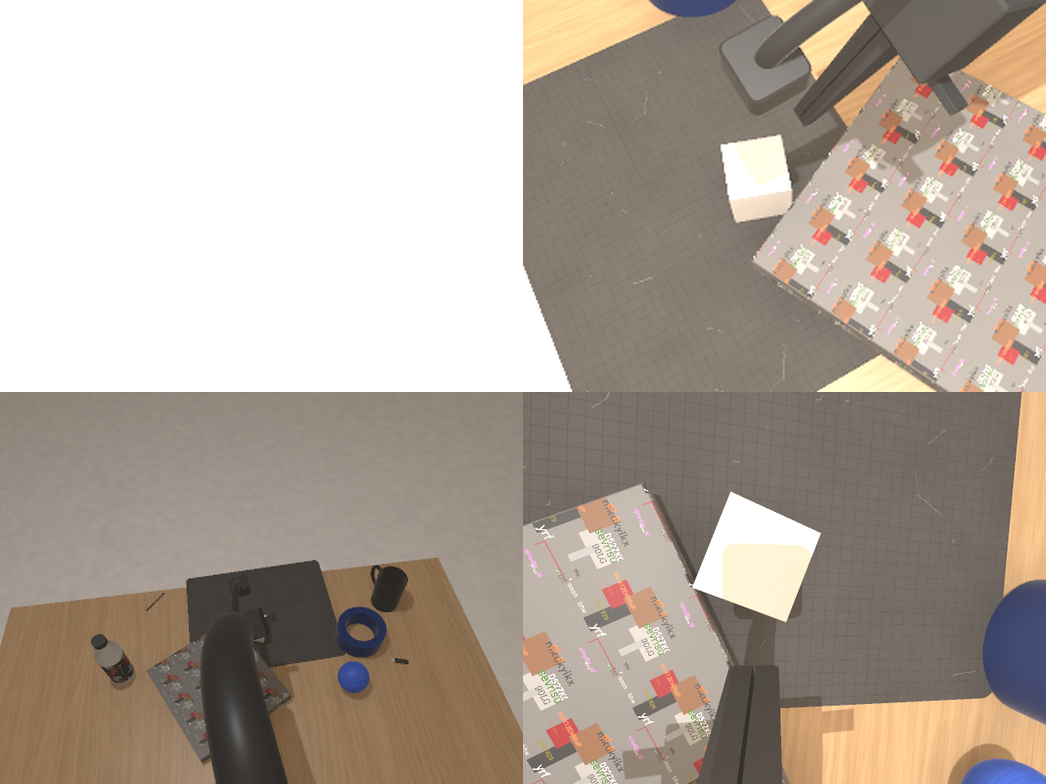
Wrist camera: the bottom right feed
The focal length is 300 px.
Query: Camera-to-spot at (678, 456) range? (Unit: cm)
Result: about 18.4 cm
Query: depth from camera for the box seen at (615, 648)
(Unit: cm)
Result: about 15.9 cm
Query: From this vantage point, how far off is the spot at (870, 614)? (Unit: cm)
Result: about 21.9 cm
